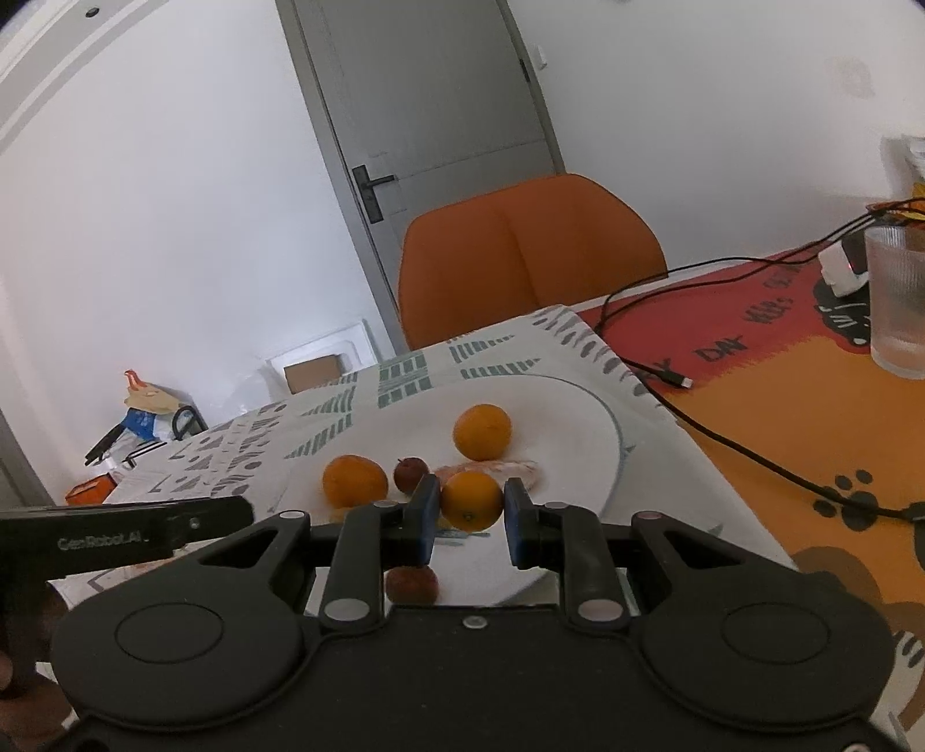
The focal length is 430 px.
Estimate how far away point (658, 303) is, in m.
0.460
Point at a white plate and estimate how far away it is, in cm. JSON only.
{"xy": [563, 429], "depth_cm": 25.0}
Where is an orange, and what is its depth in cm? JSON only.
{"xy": [483, 429], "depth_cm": 26.6}
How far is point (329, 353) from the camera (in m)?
1.708
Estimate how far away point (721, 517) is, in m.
0.173
